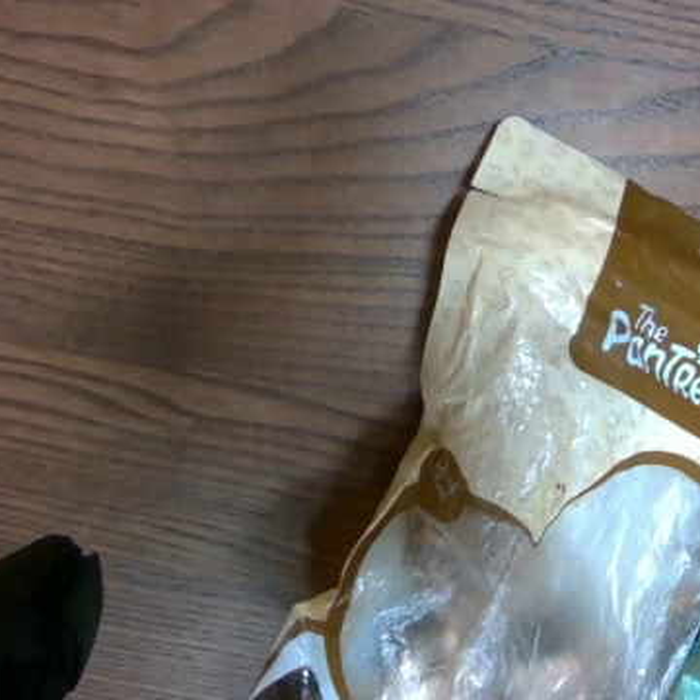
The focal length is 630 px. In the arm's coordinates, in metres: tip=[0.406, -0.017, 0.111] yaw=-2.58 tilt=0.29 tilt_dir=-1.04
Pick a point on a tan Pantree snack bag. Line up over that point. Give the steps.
Tan Pantree snack bag: pixel (636, 343)
Where the gripper would land: (385, 395)
Gap right in the image: about 0.072 m
Gap up in the image: about 0.022 m
Image right, in the arm's axes = (cos(yaw), sin(yaw)) = (cos(-2.58), sin(-2.58)) = (-0.846, -0.533)
Image up, in the arm's axes = (-sin(yaw), cos(yaw)) = (0.533, -0.846)
Move = gap right * image right + gap up * image up = 0.072 * (-0.846, -0.533) + 0.022 * (0.533, -0.846) = (-0.049, -0.057) m
New position = tip + move = (0.406, -0.017) + (-0.049, -0.057) = (0.357, -0.074) m
Length of the move = sqrt((-0.049)^2 + (-0.057)^2) = 0.075 m
Lined up to begin with (within 0.02 m)? 0.075 >= 0.02, so no
